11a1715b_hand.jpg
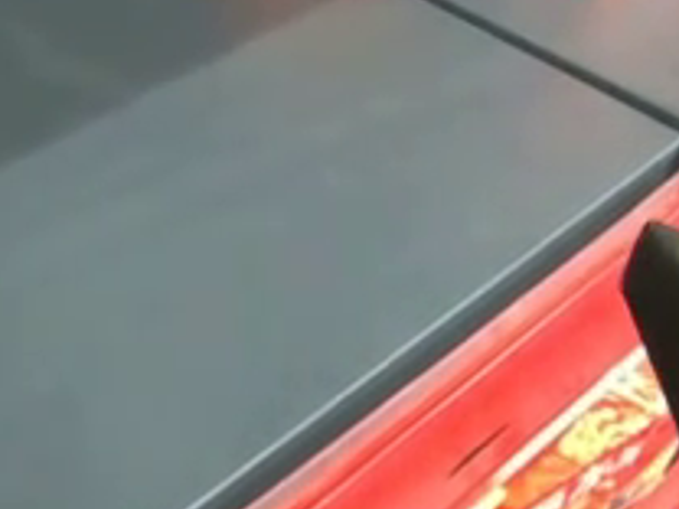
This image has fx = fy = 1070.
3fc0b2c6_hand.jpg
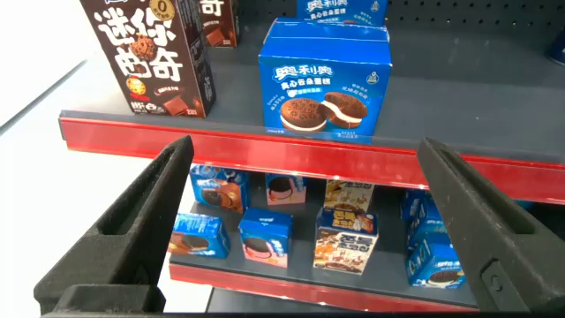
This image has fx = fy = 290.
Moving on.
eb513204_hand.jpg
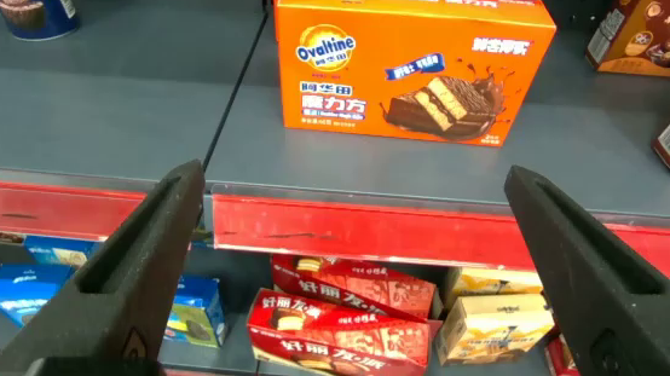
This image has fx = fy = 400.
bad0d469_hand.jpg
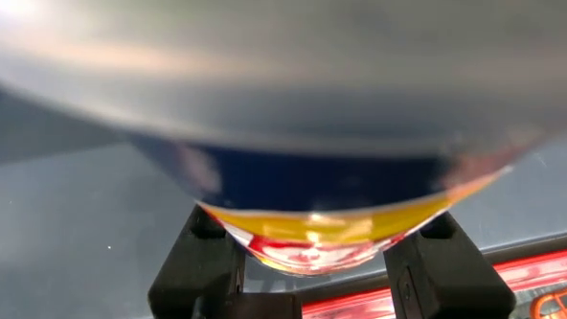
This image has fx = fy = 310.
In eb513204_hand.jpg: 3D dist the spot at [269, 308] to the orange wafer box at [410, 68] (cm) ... 33.9
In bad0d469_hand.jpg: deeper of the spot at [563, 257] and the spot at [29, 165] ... spot at [29, 165]
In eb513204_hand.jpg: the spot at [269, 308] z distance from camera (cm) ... 48.0
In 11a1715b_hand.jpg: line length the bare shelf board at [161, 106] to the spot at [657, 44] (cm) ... 16.8
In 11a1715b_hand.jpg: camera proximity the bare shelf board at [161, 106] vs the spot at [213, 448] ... spot at [213, 448]
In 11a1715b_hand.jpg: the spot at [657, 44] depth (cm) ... 38.7
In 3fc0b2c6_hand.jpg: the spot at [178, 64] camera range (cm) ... 29.2
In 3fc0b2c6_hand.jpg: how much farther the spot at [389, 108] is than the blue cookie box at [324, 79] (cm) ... 7.8
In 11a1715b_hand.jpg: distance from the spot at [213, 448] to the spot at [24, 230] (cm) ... 9.0
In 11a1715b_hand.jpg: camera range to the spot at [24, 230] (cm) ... 29.0
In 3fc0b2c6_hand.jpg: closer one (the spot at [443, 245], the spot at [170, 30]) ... spot at [170, 30]
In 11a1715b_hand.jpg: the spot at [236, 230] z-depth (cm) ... 30.0
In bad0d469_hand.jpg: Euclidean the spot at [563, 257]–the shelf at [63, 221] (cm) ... 30.7
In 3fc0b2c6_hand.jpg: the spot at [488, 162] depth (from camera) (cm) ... 28.1
